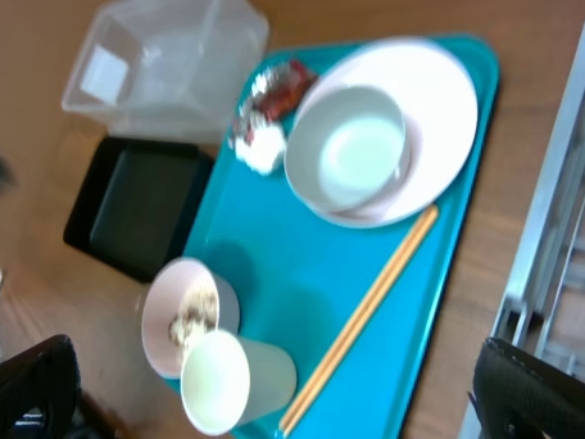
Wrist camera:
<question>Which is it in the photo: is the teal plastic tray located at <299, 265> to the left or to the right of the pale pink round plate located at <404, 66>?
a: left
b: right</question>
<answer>a: left</answer>
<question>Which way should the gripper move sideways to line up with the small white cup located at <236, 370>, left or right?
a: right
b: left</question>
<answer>b: left</answer>
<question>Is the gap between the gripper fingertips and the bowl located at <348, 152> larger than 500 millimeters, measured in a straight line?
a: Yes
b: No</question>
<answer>b: No</answer>
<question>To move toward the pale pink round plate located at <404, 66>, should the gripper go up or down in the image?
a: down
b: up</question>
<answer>b: up</answer>
